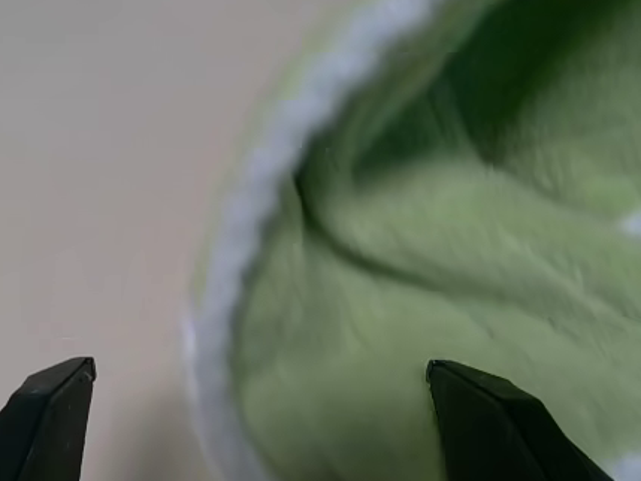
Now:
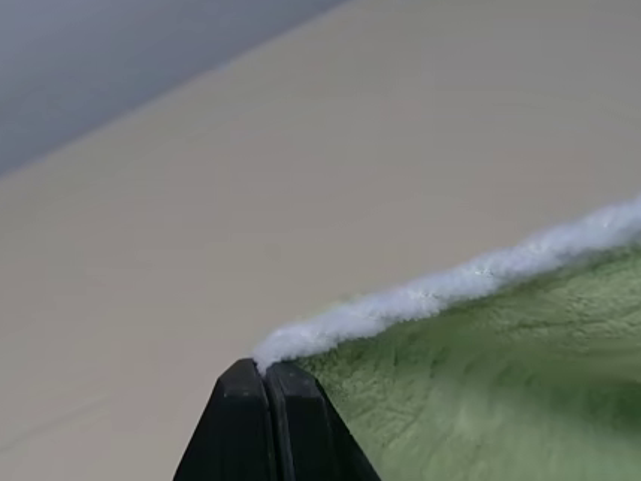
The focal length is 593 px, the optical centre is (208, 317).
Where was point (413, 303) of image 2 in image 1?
moved
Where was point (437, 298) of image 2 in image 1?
moved
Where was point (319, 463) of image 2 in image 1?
on the gripper
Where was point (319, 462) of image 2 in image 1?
on the gripper
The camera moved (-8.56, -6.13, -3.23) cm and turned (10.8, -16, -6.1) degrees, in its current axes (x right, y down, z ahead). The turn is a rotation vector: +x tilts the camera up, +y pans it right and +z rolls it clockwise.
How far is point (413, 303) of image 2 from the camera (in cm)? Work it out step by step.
Match in image 1: it moved, so can't triangulate
Estimated depth: about 13.5 cm
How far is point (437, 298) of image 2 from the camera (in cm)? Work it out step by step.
Match in image 1: it moved, so can't triangulate
Estimated depth: about 13.5 cm
